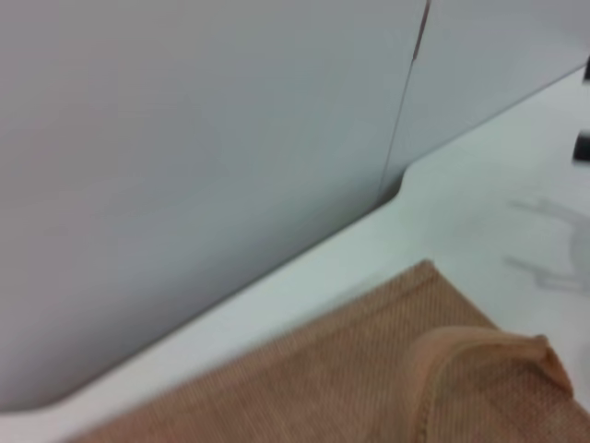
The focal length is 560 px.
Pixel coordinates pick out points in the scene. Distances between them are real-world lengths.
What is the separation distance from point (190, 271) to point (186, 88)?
13.4 cm

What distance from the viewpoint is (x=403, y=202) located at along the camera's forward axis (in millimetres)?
430

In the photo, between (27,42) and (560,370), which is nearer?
(27,42)

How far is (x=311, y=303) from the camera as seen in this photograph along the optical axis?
1.117 ft

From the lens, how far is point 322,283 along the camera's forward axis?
35.4 centimetres

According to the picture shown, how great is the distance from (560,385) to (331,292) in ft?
0.440

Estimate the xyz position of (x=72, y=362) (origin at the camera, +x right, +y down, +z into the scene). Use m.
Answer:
(-0.131, 0.083, 0.343)

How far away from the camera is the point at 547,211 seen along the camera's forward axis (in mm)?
430

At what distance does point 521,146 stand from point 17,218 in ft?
1.338

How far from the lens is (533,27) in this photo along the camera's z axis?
49.1cm

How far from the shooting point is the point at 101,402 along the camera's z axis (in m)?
0.284

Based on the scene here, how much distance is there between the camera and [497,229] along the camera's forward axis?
412 millimetres

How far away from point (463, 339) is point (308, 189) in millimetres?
161

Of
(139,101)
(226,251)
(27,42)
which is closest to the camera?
(27,42)

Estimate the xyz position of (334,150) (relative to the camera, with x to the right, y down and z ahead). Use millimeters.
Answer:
(32, -53, 403)

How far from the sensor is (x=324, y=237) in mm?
464

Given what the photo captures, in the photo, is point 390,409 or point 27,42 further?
point 390,409

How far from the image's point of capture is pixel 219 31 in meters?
0.279

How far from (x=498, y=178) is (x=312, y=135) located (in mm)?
177

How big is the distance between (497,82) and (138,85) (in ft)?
1.176

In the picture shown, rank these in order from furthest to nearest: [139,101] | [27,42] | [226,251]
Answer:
[226,251] > [139,101] > [27,42]

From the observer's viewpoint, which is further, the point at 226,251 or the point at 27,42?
the point at 226,251

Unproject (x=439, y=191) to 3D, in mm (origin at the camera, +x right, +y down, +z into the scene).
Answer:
(118, -26, 442)
